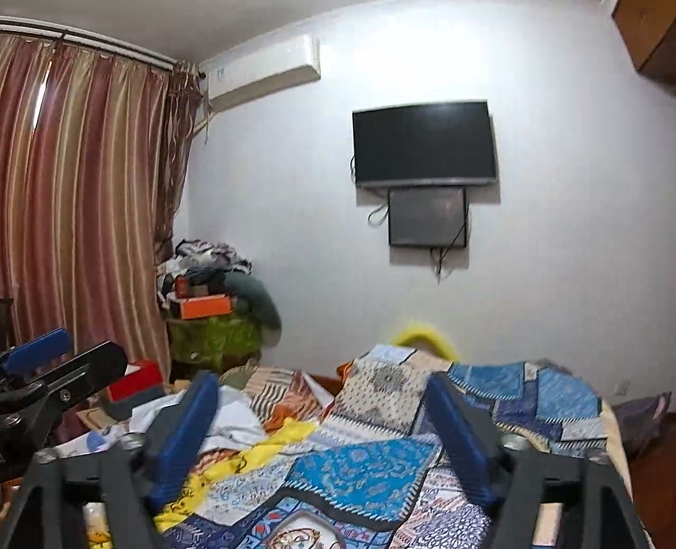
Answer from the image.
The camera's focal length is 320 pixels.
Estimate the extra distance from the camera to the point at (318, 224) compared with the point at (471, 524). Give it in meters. The point at (318, 224) is 1.56 metres farther back.
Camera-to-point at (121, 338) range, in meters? The point at (121, 338) sits about 1.59 metres away.
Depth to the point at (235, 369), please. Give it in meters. Its depth is about 1.38 metres.
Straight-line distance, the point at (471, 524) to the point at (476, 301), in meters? It's about 1.36 metres.
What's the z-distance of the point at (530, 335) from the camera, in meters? It's 1.43 metres away.
